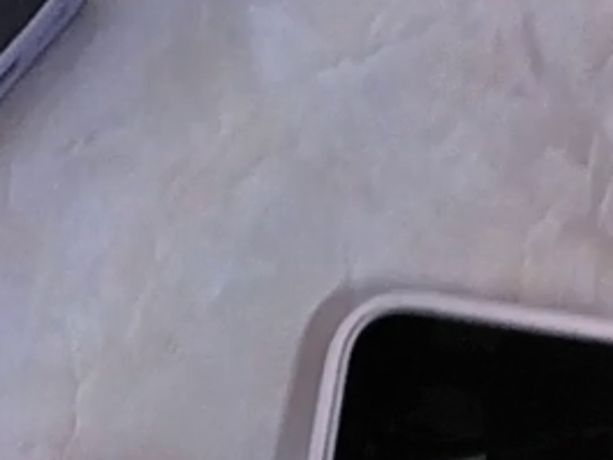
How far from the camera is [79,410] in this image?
157 mm

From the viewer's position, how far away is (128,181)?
0.175m

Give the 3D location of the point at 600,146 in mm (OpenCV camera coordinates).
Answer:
(68, -19, 181)

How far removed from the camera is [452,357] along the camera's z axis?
157 mm

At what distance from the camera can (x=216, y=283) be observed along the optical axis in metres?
0.167

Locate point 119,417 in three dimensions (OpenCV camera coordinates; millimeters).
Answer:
(-37, 37, 157)

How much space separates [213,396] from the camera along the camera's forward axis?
6.26 inches

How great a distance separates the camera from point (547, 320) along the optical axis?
0.526 ft

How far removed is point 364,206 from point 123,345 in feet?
0.191

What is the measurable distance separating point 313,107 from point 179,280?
0.162ft

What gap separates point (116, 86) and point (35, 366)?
0.217 ft

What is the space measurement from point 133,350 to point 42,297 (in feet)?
0.075

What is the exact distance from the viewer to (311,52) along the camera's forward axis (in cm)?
18.8

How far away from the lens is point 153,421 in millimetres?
157

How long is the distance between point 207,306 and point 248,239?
17 millimetres

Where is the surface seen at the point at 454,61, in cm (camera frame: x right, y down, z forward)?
(3.5, -4.0, 18.8)

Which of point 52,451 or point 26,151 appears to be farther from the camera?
point 26,151

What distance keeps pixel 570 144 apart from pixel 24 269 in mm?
125

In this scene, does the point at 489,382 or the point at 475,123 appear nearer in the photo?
the point at 489,382

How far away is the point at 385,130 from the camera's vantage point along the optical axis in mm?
181

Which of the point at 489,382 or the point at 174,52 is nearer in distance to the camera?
the point at 489,382
